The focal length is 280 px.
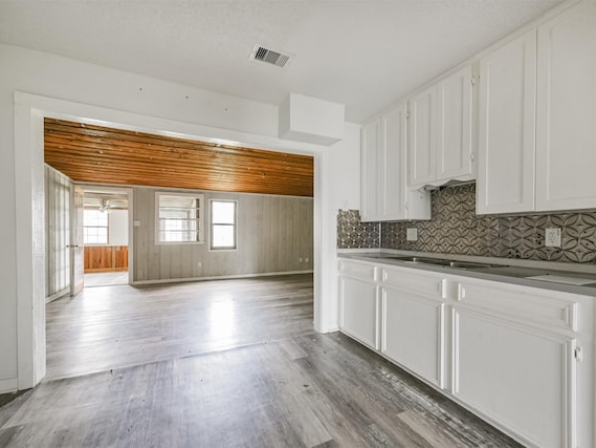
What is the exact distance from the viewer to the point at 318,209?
333cm

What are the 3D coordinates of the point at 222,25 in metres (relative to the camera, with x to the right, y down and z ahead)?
(-0.50, -1.33, 1.88)

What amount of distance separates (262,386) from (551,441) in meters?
1.77

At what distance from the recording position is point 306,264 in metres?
8.60

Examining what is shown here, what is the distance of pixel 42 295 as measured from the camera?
2349 millimetres

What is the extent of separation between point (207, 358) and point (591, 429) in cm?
268

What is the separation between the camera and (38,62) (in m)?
2.22

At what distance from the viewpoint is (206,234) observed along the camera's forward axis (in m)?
7.40

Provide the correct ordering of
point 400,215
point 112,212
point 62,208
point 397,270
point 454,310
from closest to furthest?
point 454,310, point 397,270, point 400,215, point 62,208, point 112,212

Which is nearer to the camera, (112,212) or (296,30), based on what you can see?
(296,30)

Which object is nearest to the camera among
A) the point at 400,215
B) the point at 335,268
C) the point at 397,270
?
the point at 397,270

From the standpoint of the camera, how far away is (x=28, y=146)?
7.16ft

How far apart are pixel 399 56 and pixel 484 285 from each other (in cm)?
180

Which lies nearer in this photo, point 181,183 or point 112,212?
point 181,183

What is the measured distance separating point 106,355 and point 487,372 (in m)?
3.29

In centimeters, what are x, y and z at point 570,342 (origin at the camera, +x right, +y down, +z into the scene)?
(132, 57, 130)

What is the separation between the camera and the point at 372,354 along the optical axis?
272cm

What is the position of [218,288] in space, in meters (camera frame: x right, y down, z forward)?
(-1.74, 1.41, 6.15)

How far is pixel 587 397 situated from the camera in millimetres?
1250

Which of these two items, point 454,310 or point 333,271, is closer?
point 454,310

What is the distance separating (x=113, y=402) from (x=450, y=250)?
3.06m

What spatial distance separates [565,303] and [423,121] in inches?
72.0

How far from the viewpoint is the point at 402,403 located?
1.93 metres
